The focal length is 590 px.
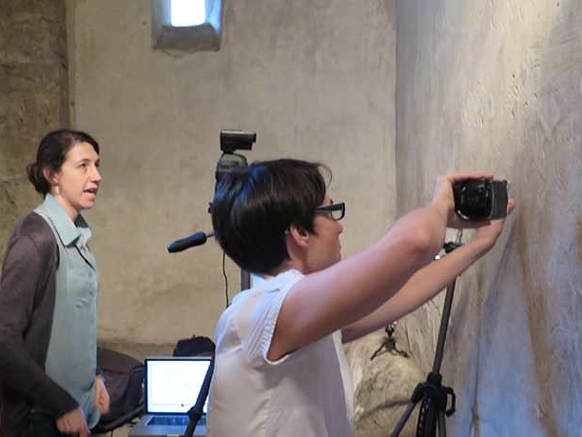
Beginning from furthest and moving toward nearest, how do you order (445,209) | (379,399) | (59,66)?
(59,66) > (379,399) > (445,209)

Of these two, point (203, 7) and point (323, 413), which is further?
point (203, 7)

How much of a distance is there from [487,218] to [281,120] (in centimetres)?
252

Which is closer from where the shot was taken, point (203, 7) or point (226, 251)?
point (226, 251)

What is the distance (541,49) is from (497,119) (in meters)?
0.28

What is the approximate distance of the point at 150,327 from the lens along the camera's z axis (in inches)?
138

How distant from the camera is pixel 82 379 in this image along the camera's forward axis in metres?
1.61

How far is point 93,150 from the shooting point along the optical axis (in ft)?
5.97

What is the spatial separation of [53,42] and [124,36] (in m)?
0.41

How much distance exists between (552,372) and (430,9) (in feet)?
5.46

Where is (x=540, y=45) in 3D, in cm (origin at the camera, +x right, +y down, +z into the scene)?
(50, -35, 123)

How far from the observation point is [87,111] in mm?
3487

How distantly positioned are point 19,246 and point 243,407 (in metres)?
0.84

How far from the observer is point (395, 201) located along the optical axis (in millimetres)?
3459

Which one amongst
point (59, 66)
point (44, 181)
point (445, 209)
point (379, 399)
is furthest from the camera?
point (59, 66)

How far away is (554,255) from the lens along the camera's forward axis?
116 centimetres

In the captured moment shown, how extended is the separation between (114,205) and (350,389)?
2.69m

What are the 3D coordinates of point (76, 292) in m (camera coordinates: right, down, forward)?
(-0.58, 0.20, 1.58)

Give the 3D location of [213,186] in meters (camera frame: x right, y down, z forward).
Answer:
(-0.46, -0.19, 3.48)

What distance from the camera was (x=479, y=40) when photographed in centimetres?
164

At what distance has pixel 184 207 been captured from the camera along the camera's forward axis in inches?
138

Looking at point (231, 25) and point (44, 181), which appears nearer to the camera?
point (44, 181)

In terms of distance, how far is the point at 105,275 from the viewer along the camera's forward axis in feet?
11.5
